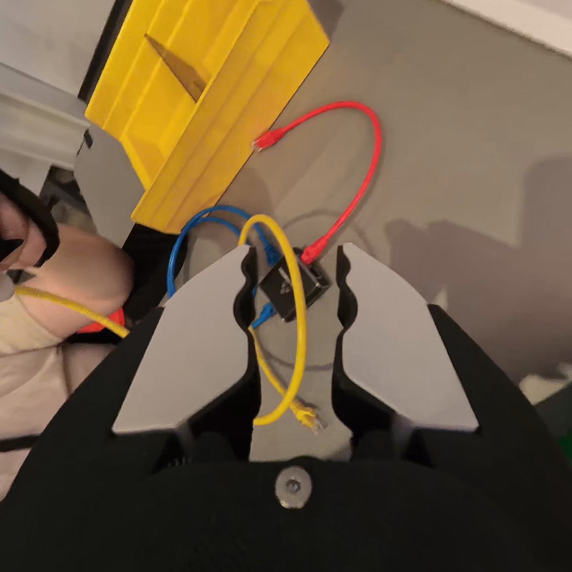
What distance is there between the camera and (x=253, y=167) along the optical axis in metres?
0.382

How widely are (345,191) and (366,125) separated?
0.216 feet

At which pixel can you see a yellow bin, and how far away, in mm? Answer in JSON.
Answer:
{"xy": [207, 61], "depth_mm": 433}

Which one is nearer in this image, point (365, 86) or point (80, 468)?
point (80, 468)

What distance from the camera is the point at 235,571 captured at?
0.147 ft

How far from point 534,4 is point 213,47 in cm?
37.7

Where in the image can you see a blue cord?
[175, 257]

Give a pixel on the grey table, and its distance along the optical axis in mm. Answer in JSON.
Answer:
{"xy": [472, 143], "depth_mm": 240}

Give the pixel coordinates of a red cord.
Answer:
[377,140]

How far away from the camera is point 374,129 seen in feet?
0.913

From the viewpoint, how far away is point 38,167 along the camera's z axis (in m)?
2.426

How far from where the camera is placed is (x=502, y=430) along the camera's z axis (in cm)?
6.2

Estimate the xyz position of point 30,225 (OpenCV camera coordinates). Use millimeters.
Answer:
(-178, -44, 228)

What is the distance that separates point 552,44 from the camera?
0.674 ft

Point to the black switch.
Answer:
[286, 289]

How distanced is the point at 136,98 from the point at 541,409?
0.573m

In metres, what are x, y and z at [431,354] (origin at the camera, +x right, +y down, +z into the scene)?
(0.036, 0.017, 0.078)

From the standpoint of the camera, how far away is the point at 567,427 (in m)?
0.209

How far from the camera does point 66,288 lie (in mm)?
417

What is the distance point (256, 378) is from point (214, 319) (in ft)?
0.072

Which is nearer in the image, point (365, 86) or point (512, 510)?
point (512, 510)
